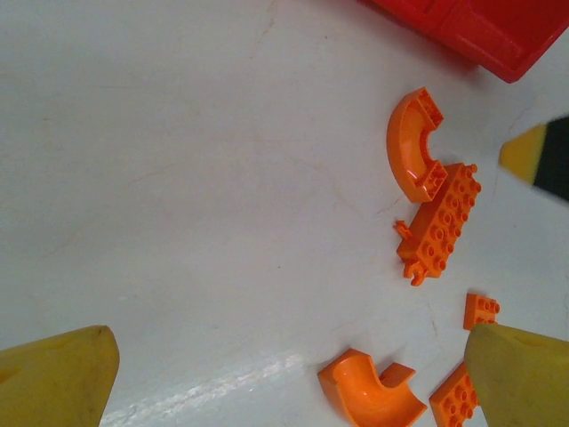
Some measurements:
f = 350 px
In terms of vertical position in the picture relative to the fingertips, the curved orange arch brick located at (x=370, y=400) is further down.
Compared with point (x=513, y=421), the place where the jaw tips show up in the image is higher.
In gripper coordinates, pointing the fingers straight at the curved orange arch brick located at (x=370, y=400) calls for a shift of 5.3 cm to the right and 13.6 cm down.
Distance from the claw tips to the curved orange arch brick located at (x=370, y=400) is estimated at 16.7 cm.
